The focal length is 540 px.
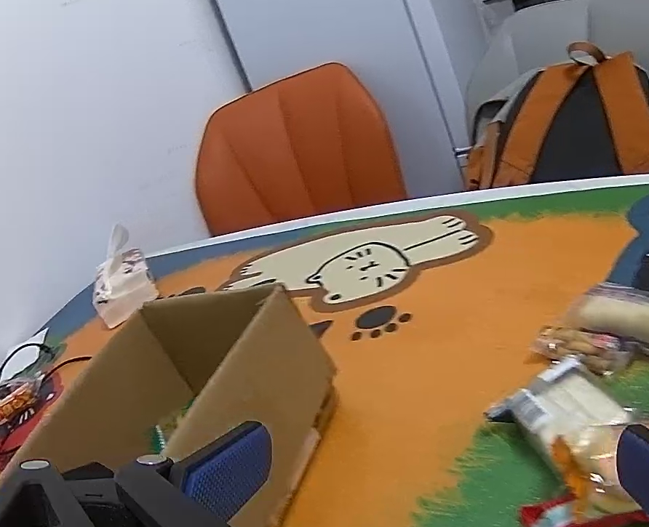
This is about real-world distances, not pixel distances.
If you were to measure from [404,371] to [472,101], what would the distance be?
29.52 inches

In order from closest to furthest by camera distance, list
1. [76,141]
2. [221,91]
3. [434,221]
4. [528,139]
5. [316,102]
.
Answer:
[434,221]
[528,139]
[76,141]
[316,102]
[221,91]

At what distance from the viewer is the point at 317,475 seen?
1.096ft

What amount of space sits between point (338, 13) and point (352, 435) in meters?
1.08

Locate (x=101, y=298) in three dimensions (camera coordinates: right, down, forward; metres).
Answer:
(-0.312, 0.043, 0.710)

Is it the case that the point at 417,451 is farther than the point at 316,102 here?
No

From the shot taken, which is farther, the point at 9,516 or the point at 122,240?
the point at 122,240

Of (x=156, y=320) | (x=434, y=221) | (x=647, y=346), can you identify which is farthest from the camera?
(x=434, y=221)

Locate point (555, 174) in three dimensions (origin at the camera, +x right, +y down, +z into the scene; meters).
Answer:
(0.342, -0.138, 0.760)

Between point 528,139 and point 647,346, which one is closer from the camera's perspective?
point 647,346

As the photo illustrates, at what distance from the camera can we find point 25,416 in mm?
613

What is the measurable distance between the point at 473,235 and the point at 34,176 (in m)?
0.85

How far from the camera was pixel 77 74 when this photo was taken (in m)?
1.02

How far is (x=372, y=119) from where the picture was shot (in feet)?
3.80

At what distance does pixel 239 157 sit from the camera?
128.1cm

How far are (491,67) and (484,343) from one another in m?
0.76

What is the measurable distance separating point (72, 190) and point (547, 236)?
0.91m

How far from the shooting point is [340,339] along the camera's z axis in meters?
0.46

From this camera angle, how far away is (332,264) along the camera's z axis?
597 millimetres

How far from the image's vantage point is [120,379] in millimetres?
399

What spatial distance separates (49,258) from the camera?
0.97 metres

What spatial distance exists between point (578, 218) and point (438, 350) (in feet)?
0.67

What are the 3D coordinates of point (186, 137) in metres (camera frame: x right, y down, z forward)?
(-0.338, -0.301, 1.259)
